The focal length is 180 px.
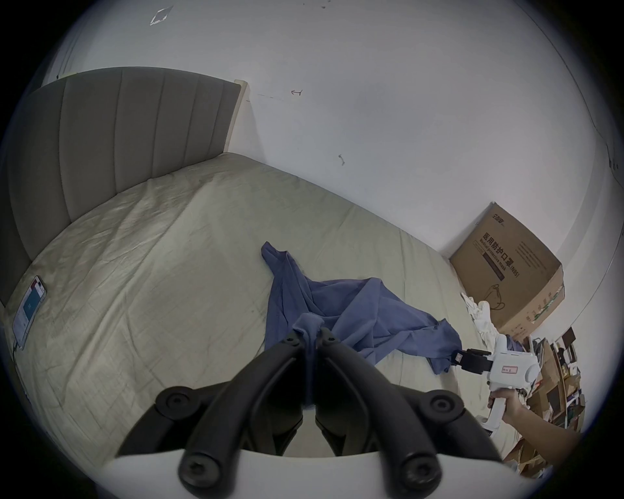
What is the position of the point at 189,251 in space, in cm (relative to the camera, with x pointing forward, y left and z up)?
(30.3, 23.2, -0.3)

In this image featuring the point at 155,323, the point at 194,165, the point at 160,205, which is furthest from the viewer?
the point at 194,165

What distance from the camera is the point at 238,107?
695 mm

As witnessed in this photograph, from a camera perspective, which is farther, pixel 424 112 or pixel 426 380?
pixel 424 112

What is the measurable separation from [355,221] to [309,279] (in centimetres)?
42.7

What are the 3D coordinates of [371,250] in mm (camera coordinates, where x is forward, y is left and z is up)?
(595, -197, -1)

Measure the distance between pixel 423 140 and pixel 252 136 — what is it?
858 mm

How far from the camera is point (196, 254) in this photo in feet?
1.01

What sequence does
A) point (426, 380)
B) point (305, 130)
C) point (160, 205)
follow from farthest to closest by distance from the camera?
point (305, 130), point (160, 205), point (426, 380)

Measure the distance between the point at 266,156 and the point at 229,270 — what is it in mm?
758

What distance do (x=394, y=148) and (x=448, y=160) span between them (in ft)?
1.02

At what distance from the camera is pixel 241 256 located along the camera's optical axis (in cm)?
35.5

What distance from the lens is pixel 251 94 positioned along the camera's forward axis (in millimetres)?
670

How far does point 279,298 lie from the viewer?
31.5 centimetres

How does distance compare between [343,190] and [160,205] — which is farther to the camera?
[343,190]

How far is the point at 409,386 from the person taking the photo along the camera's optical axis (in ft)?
0.87

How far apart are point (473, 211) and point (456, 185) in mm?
222

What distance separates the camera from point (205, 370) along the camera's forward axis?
181mm

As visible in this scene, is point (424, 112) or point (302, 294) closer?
point (302, 294)

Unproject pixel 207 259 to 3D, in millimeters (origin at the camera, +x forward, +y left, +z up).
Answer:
(311, 197, -16)

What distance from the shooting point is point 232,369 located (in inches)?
7.79

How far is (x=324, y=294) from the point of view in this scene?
0.36 m

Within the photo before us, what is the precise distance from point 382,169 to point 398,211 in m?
0.25
